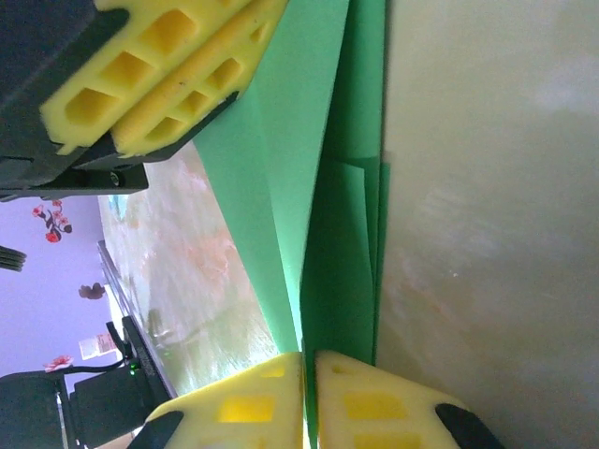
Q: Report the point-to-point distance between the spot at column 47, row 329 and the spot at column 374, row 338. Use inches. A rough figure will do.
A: 27
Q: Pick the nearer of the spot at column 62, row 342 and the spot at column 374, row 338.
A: spot at column 374, row 338
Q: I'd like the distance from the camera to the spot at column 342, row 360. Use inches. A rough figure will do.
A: 3
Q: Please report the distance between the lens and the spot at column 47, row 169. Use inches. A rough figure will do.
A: 3
